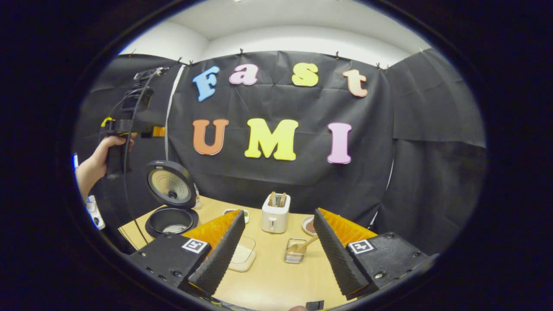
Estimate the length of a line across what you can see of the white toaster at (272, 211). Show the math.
Actual size ≈ 12.1 cm
Opposite edges: (261, 210), (288, 214)
Size in the image = sqrt((288 - 261)^2 + (214 - 210)^2) = 27 px
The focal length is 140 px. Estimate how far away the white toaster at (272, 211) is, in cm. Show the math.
Distance from the camera = focal length * actual size / size in the image = 140 * 12.1 / 27 = 62.7 cm
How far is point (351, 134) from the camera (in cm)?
85.1
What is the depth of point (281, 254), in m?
0.452
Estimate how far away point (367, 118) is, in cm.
82.7
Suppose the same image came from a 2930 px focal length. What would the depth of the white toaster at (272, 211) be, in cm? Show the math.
Distance from the camera = focal length * actual size / size in the image = 2930 * 12.1 / 27 = 1313.1 cm
